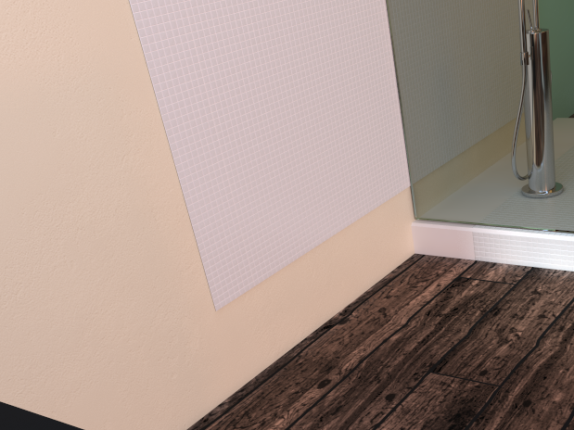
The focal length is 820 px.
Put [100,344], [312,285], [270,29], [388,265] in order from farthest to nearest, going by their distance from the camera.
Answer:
[388,265] → [312,285] → [270,29] → [100,344]

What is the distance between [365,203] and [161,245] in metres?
0.91

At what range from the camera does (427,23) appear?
2679mm

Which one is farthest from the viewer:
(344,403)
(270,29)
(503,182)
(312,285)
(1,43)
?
(503,182)

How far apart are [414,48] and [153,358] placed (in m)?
1.36

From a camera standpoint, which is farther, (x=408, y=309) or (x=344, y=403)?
(x=408, y=309)

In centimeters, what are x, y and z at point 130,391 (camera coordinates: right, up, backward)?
(-38, -43, -200)

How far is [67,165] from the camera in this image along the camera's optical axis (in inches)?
71.2

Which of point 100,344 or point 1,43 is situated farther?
point 100,344

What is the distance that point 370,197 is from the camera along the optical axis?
276cm

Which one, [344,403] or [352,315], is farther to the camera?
[352,315]

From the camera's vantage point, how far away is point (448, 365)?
2.25 meters

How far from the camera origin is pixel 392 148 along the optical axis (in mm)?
2847

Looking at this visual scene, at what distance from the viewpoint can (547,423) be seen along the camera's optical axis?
75.6 inches

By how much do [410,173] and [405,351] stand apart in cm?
80

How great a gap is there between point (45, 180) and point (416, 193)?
154 cm

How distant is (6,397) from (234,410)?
678 mm

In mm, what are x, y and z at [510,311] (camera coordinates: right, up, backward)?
(690, -298, -2485)

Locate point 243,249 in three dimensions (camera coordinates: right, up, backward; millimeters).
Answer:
(-119, -97, -2276)

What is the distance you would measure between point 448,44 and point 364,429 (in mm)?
1296

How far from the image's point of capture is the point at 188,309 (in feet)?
7.00

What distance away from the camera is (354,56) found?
2625 mm

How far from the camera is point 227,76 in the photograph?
85.9 inches
